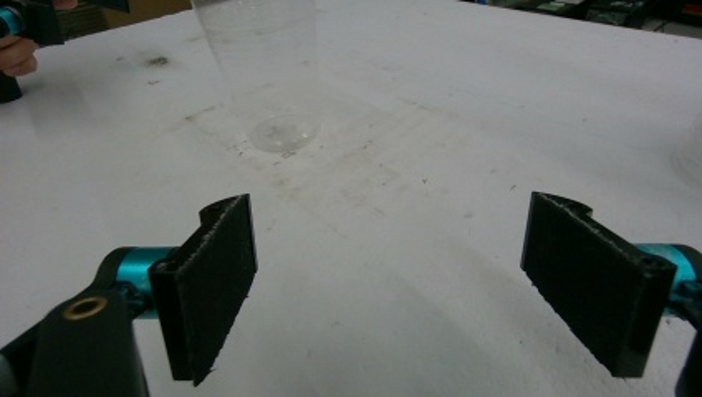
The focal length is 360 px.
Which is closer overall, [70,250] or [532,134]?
[70,250]

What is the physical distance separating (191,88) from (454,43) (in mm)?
242

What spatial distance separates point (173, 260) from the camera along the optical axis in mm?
68

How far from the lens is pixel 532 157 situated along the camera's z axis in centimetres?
19.9

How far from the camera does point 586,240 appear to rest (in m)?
0.076

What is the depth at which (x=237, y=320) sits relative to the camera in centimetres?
13.8

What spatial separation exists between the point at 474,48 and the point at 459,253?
244 millimetres

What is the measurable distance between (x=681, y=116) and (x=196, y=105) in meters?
0.329

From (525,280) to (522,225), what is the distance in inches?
1.19

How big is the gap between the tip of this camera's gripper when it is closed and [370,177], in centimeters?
8.7

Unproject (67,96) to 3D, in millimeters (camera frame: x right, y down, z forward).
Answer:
(-243, -87, 306)

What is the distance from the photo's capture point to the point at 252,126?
0.701 feet

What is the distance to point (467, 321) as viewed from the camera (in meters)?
0.131

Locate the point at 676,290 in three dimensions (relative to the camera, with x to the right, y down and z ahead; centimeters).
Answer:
(6.0, 1.7, 6.6)

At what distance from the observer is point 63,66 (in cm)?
35.9

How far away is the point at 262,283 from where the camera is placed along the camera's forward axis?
0.150 meters

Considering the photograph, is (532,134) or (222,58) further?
(532,134)

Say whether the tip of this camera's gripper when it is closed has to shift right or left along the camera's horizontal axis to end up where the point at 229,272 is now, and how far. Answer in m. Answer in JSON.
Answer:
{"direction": "left", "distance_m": 0.037}

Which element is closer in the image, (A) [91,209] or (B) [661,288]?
(B) [661,288]

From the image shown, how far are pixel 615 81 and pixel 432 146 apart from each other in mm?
159

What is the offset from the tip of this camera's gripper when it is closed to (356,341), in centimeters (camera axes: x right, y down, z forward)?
(-0.7, 4.5, 1.6)

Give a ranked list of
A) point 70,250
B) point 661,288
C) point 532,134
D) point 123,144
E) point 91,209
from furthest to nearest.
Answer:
1. point 123,144
2. point 532,134
3. point 91,209
4. point 70,250
5. point 661,288

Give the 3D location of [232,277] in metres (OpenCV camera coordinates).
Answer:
(-0.028, 0.019, 0.086)

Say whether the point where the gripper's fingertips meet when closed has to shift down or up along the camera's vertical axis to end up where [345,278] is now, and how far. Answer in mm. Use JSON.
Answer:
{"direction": "down", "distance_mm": 27}

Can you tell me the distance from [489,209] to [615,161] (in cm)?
8.2

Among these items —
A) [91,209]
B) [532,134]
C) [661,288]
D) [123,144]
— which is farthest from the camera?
[123,144]

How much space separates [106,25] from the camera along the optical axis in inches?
68.91
